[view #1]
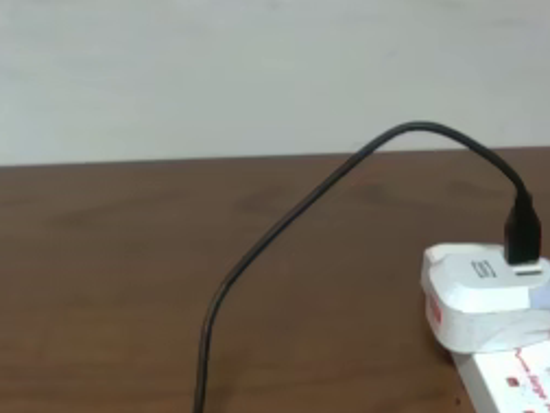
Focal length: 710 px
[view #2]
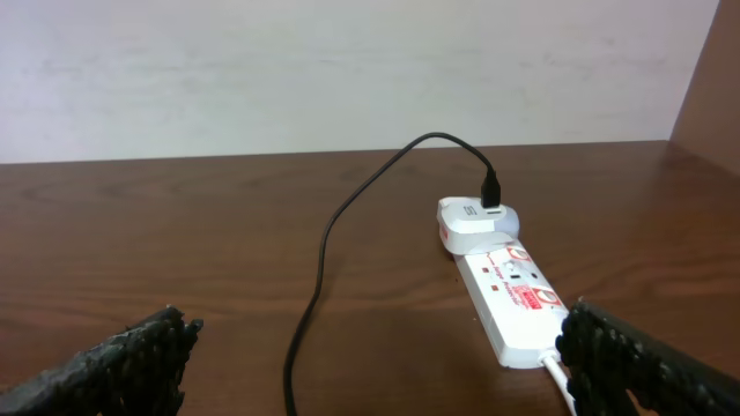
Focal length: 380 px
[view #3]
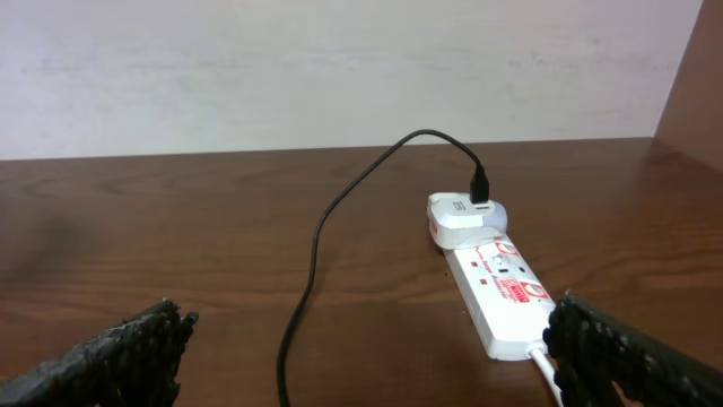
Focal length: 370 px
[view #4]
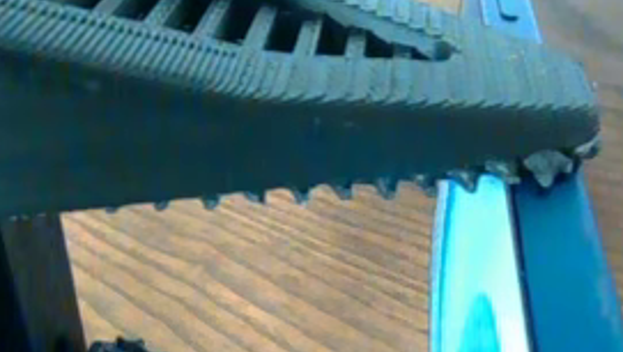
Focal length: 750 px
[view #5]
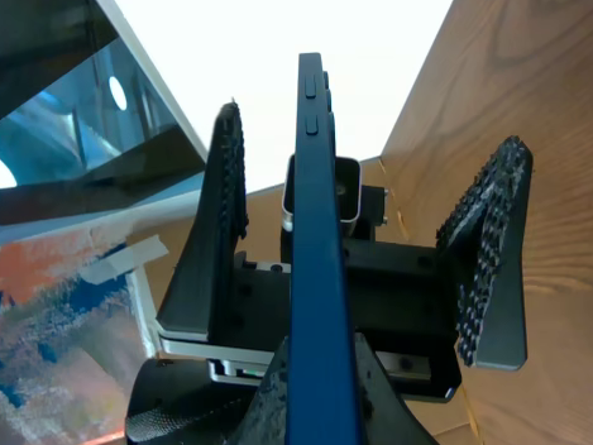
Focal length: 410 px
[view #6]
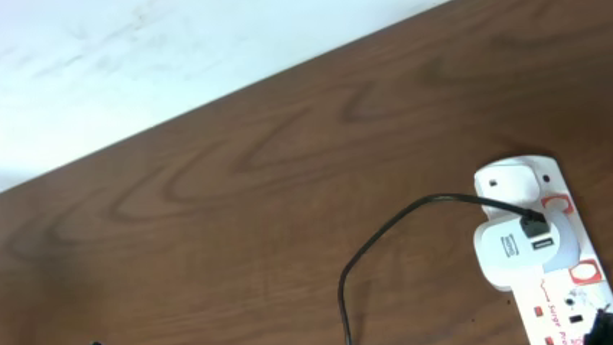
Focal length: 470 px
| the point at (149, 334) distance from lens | 510 mm |
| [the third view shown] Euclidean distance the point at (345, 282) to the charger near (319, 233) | 81 mm |
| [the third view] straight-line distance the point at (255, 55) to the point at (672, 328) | 569 mm |
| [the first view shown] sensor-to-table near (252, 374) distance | 370 mm |
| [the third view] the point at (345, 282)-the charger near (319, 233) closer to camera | The point at (345, 282) |
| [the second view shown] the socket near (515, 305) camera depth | 288 mm |
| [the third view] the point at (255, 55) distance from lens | 538 mm |
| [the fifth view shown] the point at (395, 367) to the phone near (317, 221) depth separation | 72 mm |
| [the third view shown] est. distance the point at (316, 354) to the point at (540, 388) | 161 mm |
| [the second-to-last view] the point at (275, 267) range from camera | 191 mm |
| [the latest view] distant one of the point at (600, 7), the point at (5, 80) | The point at (5, 80) |
